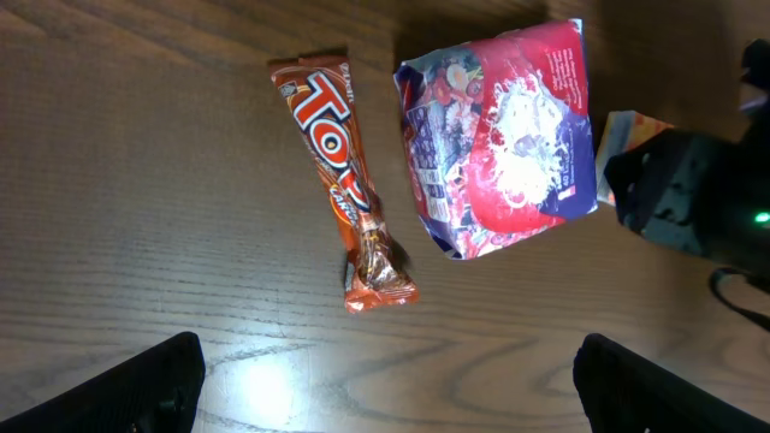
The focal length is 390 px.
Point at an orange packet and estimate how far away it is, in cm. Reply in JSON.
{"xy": [311, 79], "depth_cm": 23.4}
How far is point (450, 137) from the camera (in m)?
0.229
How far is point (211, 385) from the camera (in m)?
0.272
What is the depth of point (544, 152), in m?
0.245
